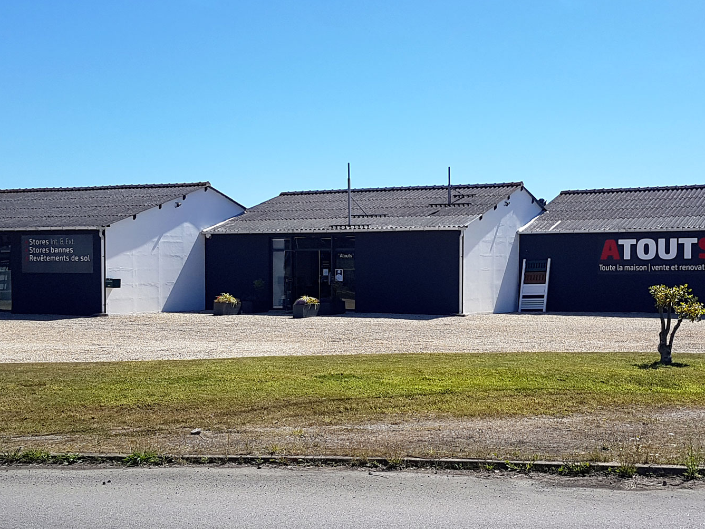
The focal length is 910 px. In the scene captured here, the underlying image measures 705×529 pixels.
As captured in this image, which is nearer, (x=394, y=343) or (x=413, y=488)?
(x=413, y=488)

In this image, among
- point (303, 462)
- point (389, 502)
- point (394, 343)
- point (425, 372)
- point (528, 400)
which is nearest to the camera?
point (389, 502)

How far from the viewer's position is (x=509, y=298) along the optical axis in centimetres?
2869

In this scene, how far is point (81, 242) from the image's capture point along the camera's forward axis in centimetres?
2689

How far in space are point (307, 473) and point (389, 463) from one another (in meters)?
0.69

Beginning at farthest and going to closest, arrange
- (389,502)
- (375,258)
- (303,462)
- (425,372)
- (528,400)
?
1. (375,258)
2. (425,372)
3. (528,400)
4. (303,462)
5. (389,502)

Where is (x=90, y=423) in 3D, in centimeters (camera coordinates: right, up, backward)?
(-267, -162, -933)

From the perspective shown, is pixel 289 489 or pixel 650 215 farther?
pixel 650 215

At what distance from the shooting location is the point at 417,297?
1062 inches

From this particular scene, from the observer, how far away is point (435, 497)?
6.51m

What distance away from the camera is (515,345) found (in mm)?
17468

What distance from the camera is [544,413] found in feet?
31.3

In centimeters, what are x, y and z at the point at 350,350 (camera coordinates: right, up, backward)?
(-4, -160, -1674)

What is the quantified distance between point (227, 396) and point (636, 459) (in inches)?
199

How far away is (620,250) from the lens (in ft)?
89.9

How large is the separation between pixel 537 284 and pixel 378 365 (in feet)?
53.0

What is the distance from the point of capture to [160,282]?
28558 mm

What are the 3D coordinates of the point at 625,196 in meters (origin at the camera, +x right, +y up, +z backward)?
(9.44, 2.36, -31.27)

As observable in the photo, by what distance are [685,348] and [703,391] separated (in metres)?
5.68

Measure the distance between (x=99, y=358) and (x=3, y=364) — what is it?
158 centimetres

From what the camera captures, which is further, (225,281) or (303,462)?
(225,281)

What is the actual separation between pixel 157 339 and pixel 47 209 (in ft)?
42.9

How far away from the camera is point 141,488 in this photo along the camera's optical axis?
6.85 m
